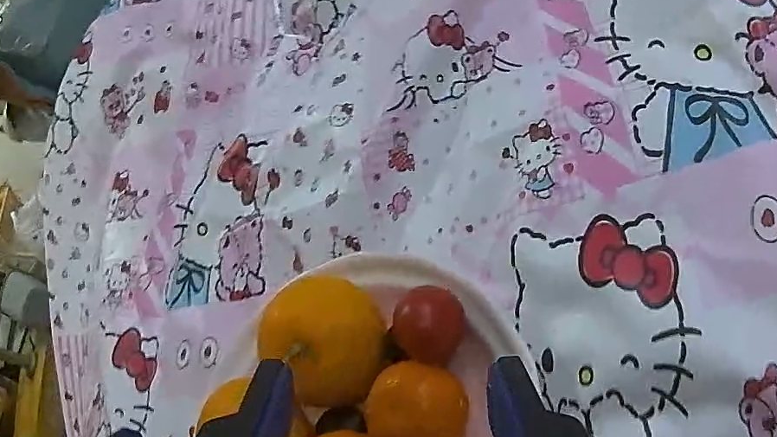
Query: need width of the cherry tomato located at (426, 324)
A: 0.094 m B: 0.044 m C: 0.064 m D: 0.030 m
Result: D
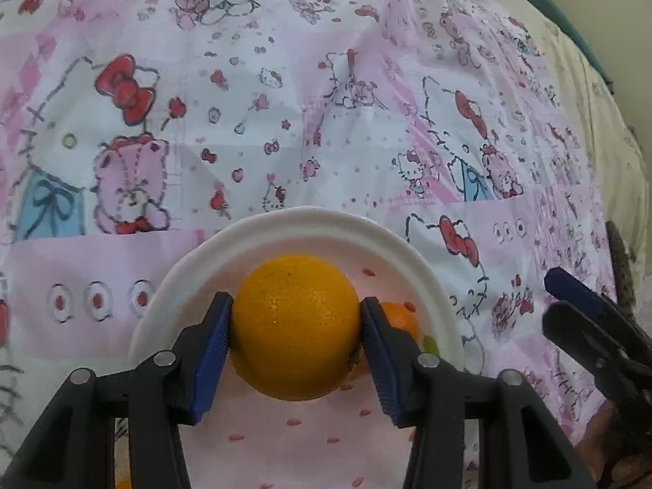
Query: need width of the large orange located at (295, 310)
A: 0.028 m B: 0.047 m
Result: B
